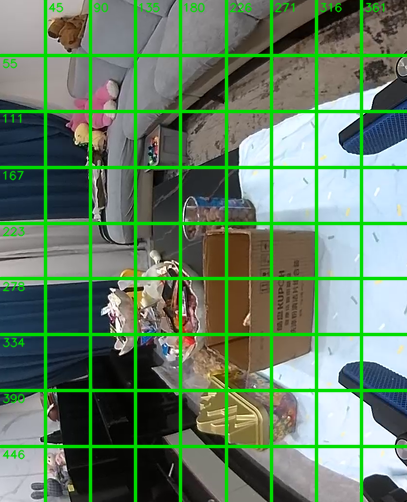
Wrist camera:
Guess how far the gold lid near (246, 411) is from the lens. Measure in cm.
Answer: 55.2 centimeters
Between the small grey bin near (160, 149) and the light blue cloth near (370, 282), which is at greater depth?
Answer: the small grey bin
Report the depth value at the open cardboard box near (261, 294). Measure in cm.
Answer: 45.5 centimeters
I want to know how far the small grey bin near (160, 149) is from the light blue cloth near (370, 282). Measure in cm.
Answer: 169.8 centimeters
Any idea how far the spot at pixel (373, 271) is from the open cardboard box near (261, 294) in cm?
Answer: 18.0 centimeters
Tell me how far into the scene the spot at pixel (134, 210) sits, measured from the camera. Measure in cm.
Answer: 211.8 centimeters
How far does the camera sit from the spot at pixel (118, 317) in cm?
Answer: 79.0 centimeters
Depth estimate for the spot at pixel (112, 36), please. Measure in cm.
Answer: 156.6 centimeters
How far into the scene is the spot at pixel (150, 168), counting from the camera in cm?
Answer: 196.5 centimeters
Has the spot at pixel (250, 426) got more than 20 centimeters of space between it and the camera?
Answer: yes
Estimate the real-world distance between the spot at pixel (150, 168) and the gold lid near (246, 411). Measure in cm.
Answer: 172.6 centimeters
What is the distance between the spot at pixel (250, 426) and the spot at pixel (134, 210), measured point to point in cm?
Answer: 181.1 centimeters
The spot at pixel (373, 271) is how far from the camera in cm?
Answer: 40.5 centimeters
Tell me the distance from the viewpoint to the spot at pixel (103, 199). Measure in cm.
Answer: 224.2 centimeters
